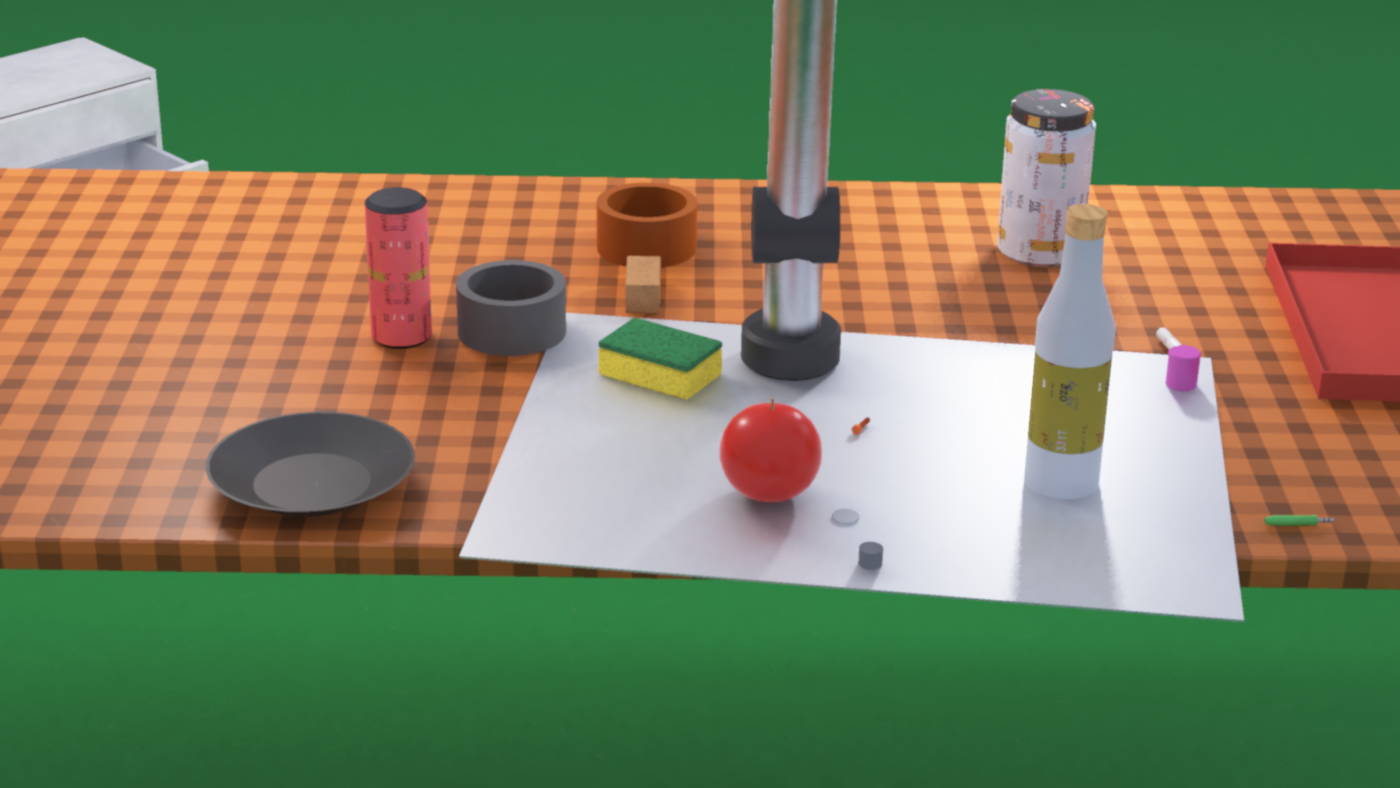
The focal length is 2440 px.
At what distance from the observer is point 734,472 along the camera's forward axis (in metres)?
1.869

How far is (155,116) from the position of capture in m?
3.393

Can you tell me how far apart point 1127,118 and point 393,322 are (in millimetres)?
2634

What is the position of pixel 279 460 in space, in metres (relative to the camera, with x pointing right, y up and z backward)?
(-0.334, -0.053, -1.940)

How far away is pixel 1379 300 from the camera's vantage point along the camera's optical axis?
2.244 m

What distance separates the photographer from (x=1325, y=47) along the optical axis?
485.8 cm

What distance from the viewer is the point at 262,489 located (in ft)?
6.227

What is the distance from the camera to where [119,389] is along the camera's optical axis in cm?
205.3

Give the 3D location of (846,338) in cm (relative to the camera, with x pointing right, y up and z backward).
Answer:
(13.0, 4.9, -215.8)

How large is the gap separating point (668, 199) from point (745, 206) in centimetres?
11.2

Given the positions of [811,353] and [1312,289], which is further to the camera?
[1312,289]

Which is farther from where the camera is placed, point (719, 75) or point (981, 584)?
point (719, 75)

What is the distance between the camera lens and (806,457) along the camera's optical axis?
186.3cm

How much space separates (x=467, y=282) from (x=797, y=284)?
29.6 centimetres

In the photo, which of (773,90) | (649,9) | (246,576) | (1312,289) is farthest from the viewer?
(649,9)

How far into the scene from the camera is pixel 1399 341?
7.113 feet

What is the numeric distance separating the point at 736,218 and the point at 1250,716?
2.924ft
